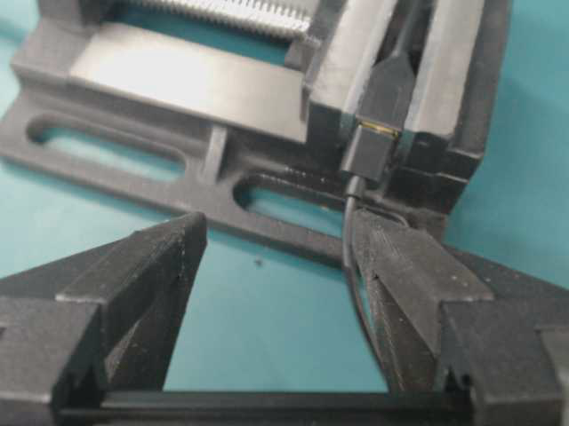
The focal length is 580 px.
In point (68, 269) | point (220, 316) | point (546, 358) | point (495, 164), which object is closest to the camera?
point (546, 358)

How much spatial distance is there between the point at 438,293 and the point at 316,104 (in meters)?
0.120

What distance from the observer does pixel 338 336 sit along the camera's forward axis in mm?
214

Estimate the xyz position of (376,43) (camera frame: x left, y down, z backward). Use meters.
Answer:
(-0.035, -0.065, -0.213)

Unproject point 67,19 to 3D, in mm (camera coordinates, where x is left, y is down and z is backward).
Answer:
(88, -83, -237)

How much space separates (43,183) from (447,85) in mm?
163

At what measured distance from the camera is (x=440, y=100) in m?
0.202

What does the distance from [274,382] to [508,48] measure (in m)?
0.220

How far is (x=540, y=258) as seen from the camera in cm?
24.1

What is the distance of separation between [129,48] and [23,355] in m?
0.188

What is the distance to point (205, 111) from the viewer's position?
8.87 inches

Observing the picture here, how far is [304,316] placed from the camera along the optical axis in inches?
8.57

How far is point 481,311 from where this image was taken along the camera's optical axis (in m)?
0.085

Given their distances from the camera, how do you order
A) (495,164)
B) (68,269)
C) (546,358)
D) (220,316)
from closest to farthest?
1. (546,358)
2. (68,269)
3. (220,316)
4. (495,164)

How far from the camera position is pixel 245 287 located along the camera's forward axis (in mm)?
222

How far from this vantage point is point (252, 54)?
0.939 ft

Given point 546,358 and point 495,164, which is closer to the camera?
point 546,358

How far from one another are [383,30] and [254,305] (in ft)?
0.375

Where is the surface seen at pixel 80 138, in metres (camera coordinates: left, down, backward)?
(0.086, -0.035, -0.248)

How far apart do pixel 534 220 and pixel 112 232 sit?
0.586 feet

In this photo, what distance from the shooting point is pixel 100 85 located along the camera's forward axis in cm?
22.8

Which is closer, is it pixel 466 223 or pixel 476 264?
pixel 476 264

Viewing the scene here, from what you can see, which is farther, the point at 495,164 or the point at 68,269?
the point at 495,164
